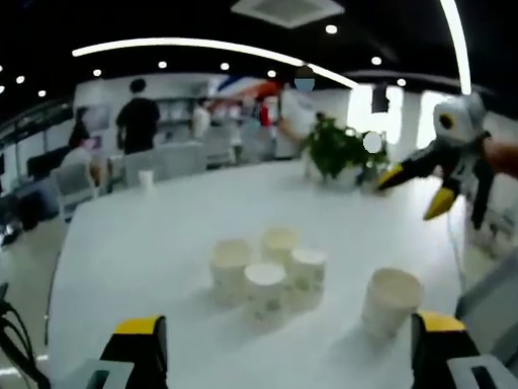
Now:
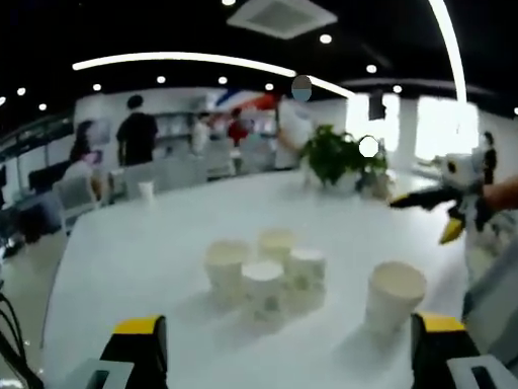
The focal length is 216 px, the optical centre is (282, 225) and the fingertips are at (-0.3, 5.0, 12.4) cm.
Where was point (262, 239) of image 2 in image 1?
[265, 239]
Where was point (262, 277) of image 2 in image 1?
[265, 282]
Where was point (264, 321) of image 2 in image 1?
[265, 320]
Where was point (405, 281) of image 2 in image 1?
[402, 290]
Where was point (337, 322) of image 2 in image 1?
[335, 322]
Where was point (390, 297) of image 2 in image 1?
[387, 306]
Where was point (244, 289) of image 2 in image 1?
[246, 290]
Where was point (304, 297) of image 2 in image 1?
[304, 297]
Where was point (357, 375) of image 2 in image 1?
[353, 375]
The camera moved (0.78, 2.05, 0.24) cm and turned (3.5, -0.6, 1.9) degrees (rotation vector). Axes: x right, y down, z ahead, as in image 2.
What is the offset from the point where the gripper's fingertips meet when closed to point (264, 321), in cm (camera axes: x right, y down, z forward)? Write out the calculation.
Same point in image 1: (265, 320)
Lens distortion: small
Without the rotation = (265, 320) rotated by (-3.5, 0.6, -1.9) degrees = (270, 337)
Disparity in y = 337 − 321 = 16 px
Pixels from centre = 337 − 225 = 112 px
Depth = (focal length × move down − pixels from centre × move ahead) ÷ disparity = (216 × 2.05 − 112 × 0.24) ÷ 16 = (442.8 − 26.88) ÷ 16 = 415.92 ÷ 16 = 26.0 cm
Right of the camera ≈ -2.3 cm
Down from the camera ≈ 12.4 cm
From the fingertips = (right, down, depth) − fingertips = (-2.3, 12.4, 26.0) − (-0.3, 5.0, 12.4) = (-2.0, 7.4, 13.6) cm
Would the fingertips close on that exact spot? no
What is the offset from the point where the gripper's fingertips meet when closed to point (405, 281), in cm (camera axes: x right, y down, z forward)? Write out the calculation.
Same point in image 1: (402, 290)
Lens distortion: too large to triangulate
Depth by eye ≈ 21.5 cm
Right of the camera ≈ 14.2 cm
Down from the camera ≈ 6.4 cm
From the fingertips = (right, down, depth) − fingertips = (14.2, 6.4, 21.5) − (-0.3, 5.0, 12.4) = (14.5, 1.4, 9.1) cm
Would the fingertips close on that exact spot? no
